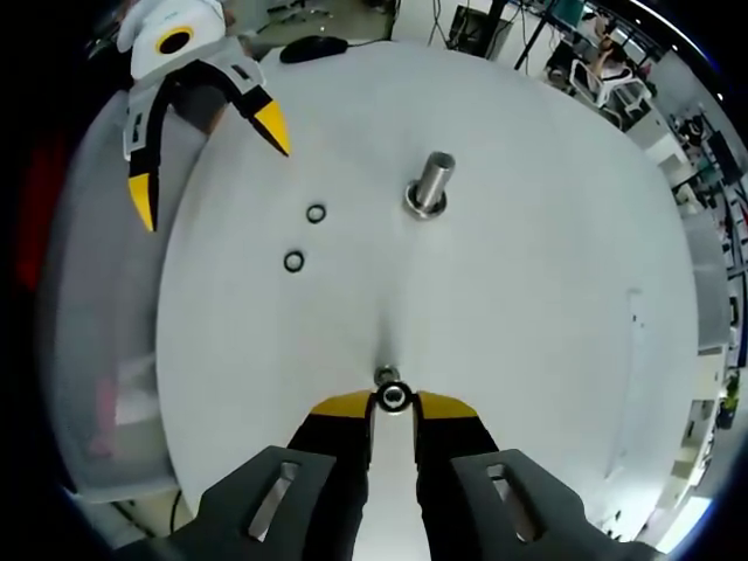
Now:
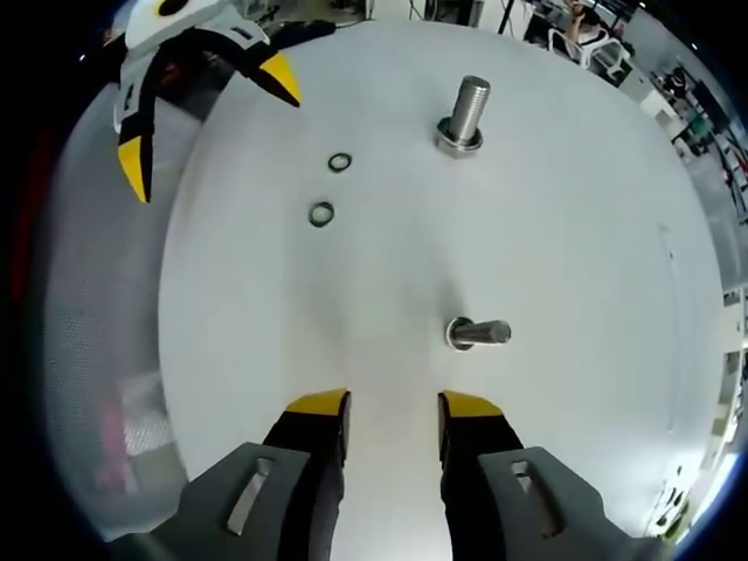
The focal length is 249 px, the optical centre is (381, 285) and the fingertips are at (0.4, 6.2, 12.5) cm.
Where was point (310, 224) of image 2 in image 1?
[285, 268]
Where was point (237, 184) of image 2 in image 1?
[229, 217]
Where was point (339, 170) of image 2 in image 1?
[314, 221]
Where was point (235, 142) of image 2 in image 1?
[231, 172]
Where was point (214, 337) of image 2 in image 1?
[203, 348]
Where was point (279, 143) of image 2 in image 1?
[267, 183]
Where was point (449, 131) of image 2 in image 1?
[415, 198]
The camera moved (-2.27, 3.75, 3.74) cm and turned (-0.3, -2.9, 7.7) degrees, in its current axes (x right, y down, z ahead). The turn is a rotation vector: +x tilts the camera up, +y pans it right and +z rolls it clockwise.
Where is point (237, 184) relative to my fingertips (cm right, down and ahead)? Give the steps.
In image 1: (229, 217)
Lens distortion: too large to triangulate
Depth by eye ≈ 16.9 cm
Right of the camera ≈ -11.9 cm
Down from the camera ≈ -8.4 cm
From the fingertips = (right, down, depth) - fingertips = (-11.9, -8.4, 16.9) - (0.4, 6.2, 12.5) = (-12.3, -14.6, 4.4) cm
Between the fingers? no
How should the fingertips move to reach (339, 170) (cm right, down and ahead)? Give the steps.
In image 1: (314, 221)
Lens distortion: too large to triangulate
Depth by eye ≈ 16.7 cm
Right of the camera ≈ -3.1 cm
Down from the camera ≈ -8.5 cm
From the fingertips = (right, down, depth) - fingertips = (-3.1, -8.5, 16.7) - (0.4, 6.2, 12.5) = (-3.5, -14.7, 4.2) cm
Between the fingers? no
